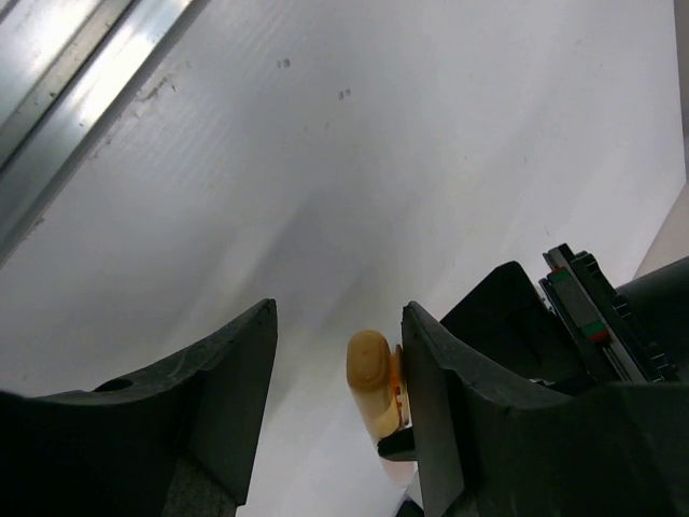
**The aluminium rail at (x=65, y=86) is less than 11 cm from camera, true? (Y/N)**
N

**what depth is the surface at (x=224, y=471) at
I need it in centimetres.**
9.1 cm

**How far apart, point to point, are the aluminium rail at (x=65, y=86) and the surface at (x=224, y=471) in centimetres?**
16.9 cm

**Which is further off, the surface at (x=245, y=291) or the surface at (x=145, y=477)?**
The surface at (x=245, y=291)

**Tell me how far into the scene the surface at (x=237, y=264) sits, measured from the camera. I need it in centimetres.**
23.6 cm

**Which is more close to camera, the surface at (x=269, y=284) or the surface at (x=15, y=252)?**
The surface at (x=15, y=252)

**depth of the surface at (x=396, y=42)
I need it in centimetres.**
25.8 cm

